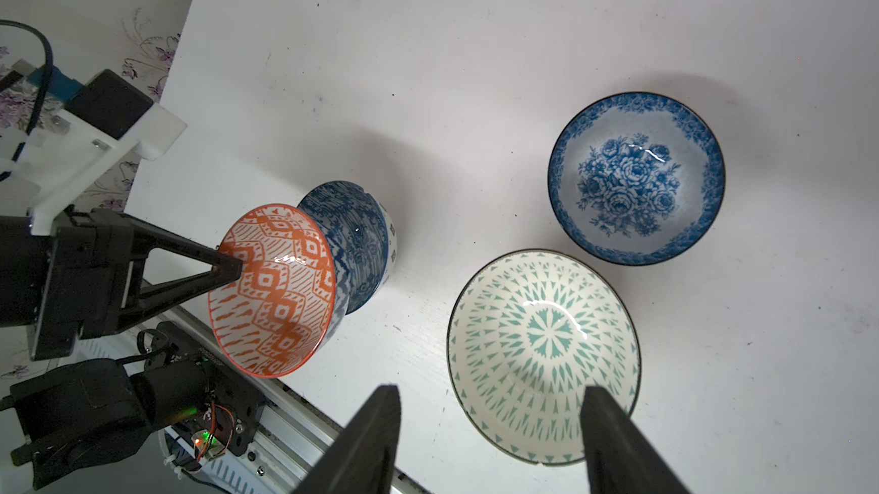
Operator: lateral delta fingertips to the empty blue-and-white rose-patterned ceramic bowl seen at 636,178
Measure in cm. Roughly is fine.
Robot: 13 cm right
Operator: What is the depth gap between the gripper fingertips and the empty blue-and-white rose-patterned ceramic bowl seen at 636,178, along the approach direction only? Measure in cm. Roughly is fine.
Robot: 20 cm
